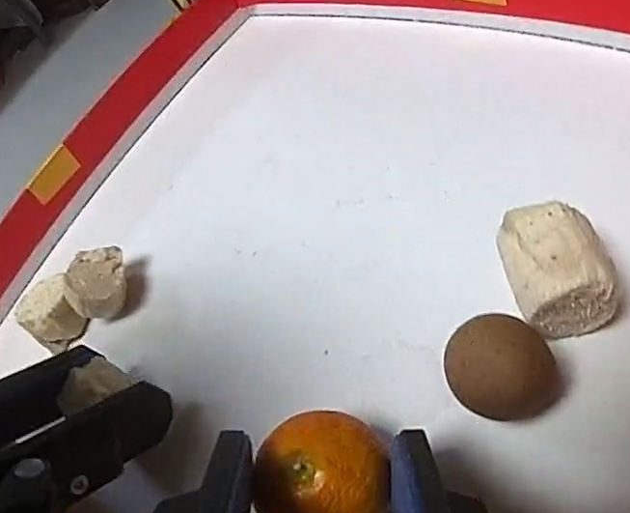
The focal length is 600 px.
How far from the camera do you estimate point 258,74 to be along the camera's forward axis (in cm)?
24.8

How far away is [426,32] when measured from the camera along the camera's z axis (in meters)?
0.22

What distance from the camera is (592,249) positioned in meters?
0.12

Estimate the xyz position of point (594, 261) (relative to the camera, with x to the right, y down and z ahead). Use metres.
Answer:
(0.060, 0.000, 0.118)

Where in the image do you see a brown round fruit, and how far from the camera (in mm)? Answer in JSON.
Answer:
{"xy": [501, 378], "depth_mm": 116}

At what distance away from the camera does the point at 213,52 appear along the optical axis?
27.7cm

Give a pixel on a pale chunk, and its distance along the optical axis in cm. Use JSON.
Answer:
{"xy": [559, 271], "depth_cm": 11.9}

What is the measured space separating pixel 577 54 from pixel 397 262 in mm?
99

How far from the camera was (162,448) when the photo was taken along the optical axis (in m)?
0.16

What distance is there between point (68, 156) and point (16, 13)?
154.71 inches

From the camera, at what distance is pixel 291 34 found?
25.7cm

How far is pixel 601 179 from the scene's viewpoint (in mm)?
152

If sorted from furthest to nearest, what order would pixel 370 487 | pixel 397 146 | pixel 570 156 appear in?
pixel 397 146
pixel 570 156
pixel 370 487

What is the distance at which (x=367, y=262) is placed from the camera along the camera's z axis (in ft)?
0.55

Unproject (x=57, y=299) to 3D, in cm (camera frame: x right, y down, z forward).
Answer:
(-8.9, 1.4, 19.1)

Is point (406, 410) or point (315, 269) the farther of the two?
point (315, 269)

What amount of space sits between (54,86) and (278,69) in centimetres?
289.4

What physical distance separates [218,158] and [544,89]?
4.80 inches

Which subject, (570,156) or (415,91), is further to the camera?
(415,91)
